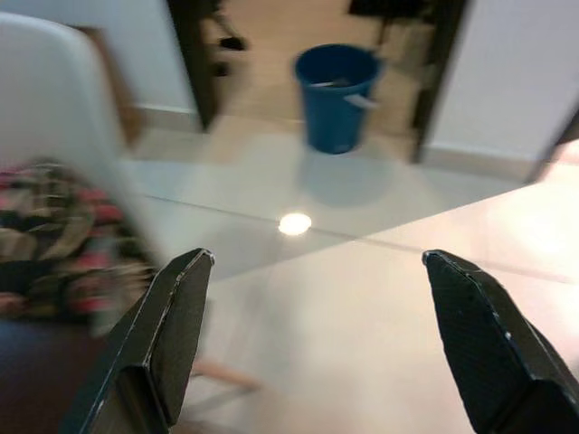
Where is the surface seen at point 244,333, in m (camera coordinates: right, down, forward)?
(-0.119, 0.287, 0.901)

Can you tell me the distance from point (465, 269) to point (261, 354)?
851 mm

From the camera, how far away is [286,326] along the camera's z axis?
0.912 metres

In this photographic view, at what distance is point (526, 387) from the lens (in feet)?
0.218

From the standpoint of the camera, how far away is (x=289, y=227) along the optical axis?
110.3cm

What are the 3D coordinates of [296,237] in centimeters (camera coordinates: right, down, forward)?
(0.9, 6.3, 108.0)

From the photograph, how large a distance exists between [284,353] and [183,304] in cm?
84.7

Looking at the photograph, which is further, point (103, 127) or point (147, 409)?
point (103, 127)

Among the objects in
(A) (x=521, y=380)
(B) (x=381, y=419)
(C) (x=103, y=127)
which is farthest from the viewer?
(B) (x=381, y=419)

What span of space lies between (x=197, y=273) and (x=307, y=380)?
0.830m

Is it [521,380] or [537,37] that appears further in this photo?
[537,37]

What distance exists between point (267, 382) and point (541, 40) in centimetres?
104.4

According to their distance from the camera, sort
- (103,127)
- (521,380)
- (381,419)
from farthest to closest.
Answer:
(381,419), (103,127), (521,380)

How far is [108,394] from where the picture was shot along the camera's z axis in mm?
61

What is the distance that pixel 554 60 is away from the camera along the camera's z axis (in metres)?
0.915

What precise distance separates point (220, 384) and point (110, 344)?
0.861m

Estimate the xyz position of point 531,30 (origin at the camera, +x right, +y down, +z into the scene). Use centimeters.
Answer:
(57.0, -44.4, 88.1)

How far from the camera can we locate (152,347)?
0.070 meters

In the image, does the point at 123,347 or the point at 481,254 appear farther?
the point at 481,254

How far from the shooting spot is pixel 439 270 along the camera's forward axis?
101 millimetres

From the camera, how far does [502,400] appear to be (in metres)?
0.072

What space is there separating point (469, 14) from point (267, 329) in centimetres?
90.8

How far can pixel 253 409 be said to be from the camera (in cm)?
81.4
